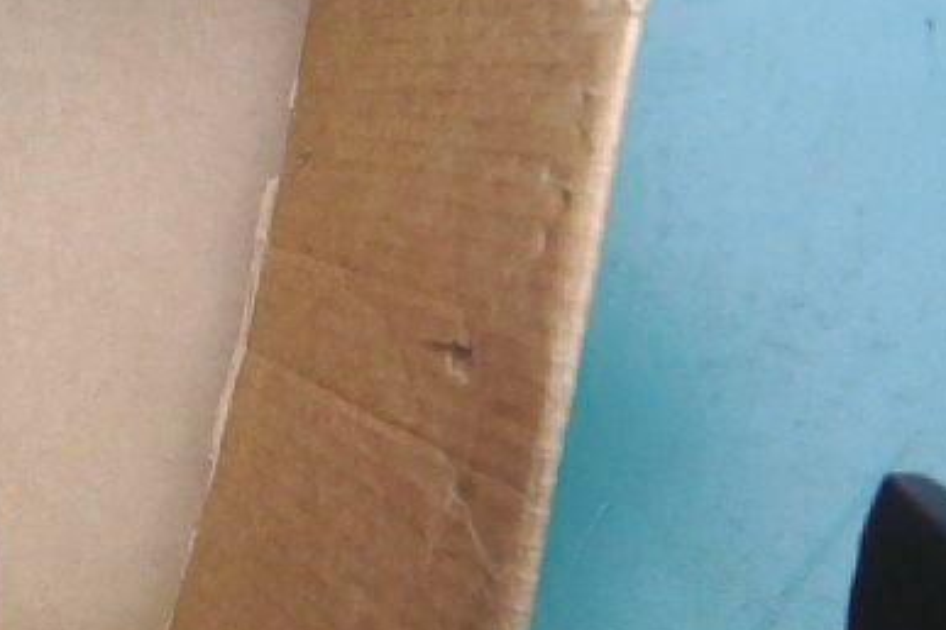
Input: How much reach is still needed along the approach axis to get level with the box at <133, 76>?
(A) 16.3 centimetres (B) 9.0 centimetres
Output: (A) 16.3 centimetres
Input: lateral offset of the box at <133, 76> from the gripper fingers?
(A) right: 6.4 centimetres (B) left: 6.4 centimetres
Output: (B) left: 6.4 centimetres
